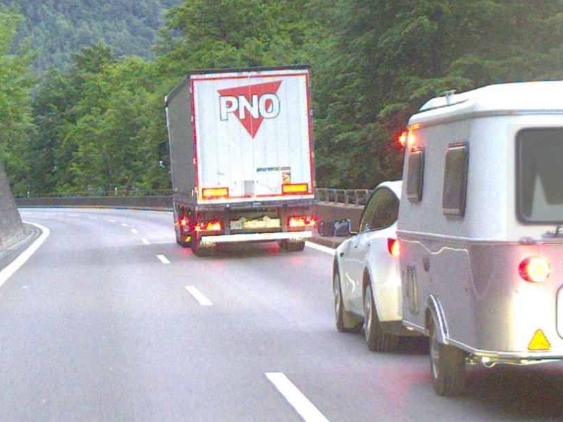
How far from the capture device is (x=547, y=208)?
571 inches

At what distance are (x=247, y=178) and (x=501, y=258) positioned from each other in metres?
34.1

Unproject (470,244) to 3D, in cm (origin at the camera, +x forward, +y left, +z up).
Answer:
(1643, -130, -23)

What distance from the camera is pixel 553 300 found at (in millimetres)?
14418

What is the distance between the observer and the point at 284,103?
161ft

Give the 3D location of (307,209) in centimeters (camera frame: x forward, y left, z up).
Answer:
(4948, -54, 4)

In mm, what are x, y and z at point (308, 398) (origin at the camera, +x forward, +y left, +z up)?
(17376, -193, -1369)

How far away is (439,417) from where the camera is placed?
52.7 ft

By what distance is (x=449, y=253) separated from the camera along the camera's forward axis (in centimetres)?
1760

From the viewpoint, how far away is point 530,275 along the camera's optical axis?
14535 millimetres

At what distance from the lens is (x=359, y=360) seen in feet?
68.4

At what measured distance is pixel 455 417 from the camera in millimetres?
16011

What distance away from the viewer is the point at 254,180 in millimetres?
49005
